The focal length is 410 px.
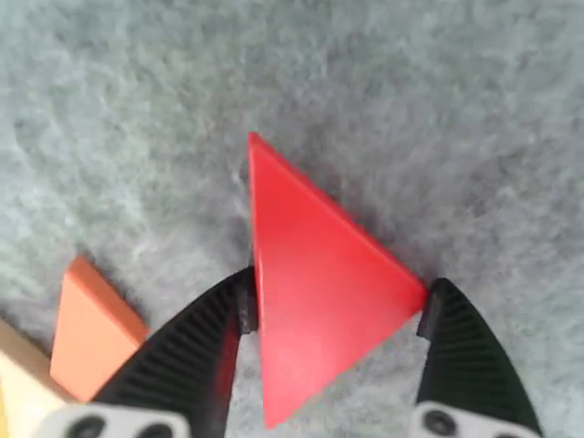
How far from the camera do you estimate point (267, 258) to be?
105mm

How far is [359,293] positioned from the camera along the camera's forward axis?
112mm

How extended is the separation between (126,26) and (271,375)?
3.93 inches

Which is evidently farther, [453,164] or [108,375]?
[108,375]

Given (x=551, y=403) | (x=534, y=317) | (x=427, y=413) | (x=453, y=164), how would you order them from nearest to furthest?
(x=427, y=413), (x=453, y=164), (x=534, y=317), (x=551, y=403)

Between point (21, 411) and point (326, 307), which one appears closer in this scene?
point (326, 307)

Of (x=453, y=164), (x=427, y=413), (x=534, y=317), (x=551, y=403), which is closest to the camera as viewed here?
(x=427, y=413)

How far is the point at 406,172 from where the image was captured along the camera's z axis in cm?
10.1

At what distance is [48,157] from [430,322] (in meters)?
0.104

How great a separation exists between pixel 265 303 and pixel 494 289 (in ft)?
0.220

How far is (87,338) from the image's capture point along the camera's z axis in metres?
0.122

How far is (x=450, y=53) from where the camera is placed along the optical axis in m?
0.087

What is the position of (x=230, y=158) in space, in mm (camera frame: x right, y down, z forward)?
(-17, -15, 100)

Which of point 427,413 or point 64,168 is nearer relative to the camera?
point 427,413

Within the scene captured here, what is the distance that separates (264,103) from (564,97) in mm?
67

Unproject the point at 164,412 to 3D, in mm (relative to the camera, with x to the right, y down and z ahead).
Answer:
(-25, 36, 77)

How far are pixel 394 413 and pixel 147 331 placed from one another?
0.094 metres

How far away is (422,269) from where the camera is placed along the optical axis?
11.7cm

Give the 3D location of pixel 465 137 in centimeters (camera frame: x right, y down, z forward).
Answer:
(3.9, -1.9, 9.7)

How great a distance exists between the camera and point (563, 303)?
0.408 feet

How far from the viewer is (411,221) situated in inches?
4.29

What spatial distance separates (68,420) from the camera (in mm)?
71
